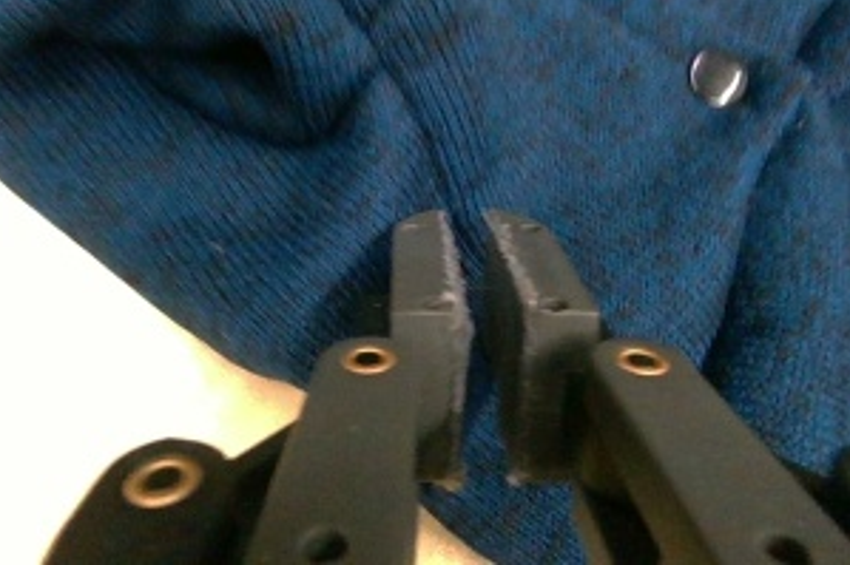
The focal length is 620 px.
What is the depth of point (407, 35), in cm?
9.9
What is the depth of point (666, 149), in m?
0.110
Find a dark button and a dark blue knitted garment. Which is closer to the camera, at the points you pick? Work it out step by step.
Dark button: pixel (714, 72), depth ≈ 11.9 cm
Dark blue knitted garment: pixel (254, 66), depth ≈ 9.4 cm
Compare the depths: 9.4 < 11.9
Answer: dark blue knitted garment
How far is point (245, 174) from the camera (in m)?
0.094
